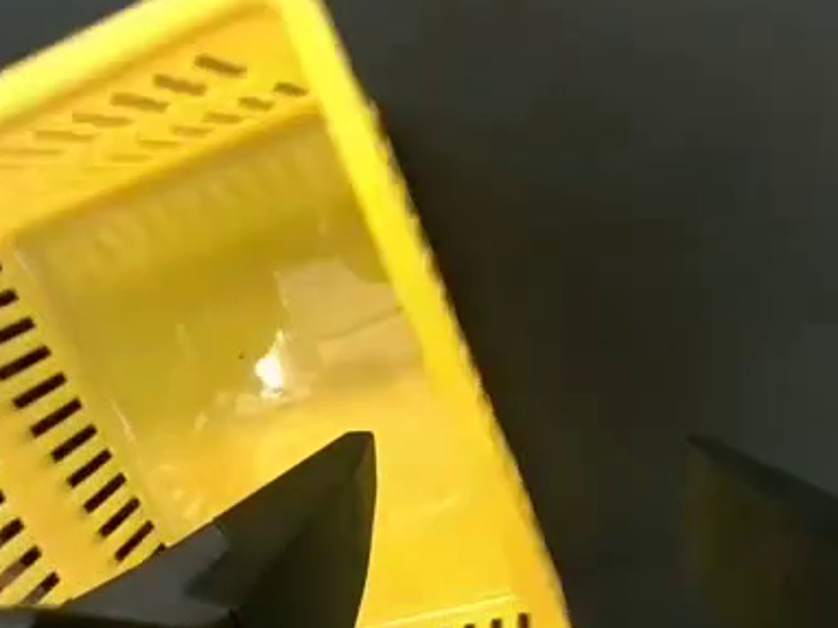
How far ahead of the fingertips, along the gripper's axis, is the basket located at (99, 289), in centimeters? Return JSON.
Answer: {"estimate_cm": 6.7}
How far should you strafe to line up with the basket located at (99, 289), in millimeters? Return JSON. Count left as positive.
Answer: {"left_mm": 98}
